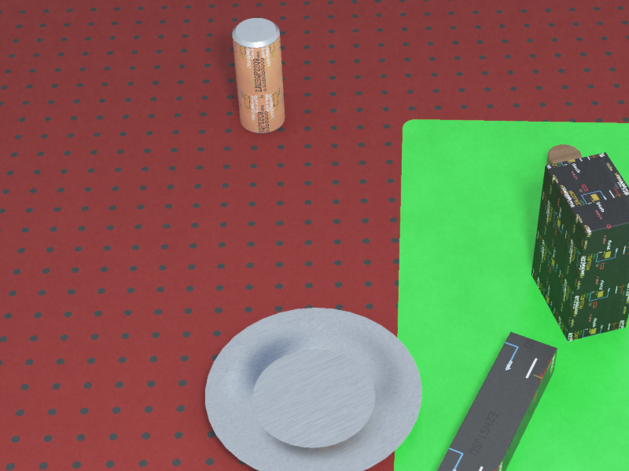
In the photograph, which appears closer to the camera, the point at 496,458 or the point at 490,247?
the point at 496,458

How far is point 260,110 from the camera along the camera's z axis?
1.517 m

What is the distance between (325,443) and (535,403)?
0.203 meters

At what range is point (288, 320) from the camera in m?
1.327

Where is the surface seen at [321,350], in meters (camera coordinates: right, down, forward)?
(0.007, 0.115, 1.311)

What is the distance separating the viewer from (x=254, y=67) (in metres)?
1.472

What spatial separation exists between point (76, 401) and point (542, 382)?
44.8cm

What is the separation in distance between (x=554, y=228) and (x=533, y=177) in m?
0.211

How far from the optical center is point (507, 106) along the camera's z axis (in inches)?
61.75

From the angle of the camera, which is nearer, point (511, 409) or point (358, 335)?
point (511, 409)

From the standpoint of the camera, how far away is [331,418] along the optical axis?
4.111ft

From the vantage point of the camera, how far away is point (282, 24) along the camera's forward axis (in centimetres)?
169.4

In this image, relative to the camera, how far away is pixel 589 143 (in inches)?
59.77

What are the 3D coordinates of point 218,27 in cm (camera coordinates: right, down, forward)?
(-12.4, -26.7, 169.4)

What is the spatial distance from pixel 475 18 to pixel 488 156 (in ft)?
0.863

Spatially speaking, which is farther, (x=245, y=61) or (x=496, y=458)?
(x=245, y=61)

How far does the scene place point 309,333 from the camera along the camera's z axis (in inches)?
51.94
